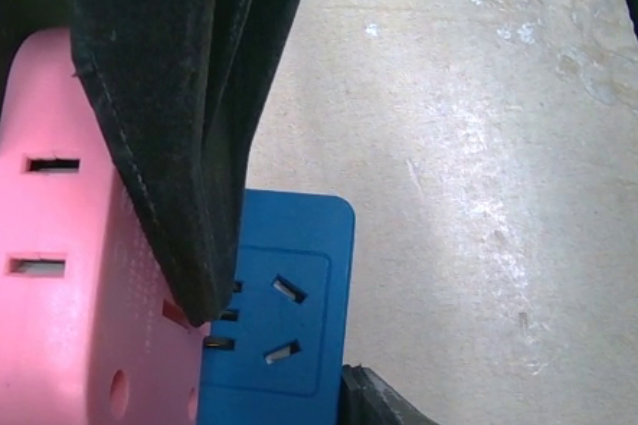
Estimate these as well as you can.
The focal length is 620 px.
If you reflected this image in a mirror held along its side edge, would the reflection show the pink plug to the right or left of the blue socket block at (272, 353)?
right
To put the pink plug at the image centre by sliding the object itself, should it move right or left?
right
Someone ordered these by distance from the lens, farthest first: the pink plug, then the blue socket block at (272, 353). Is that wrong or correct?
wrong
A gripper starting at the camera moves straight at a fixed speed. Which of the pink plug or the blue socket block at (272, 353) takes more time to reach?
the blue socket block
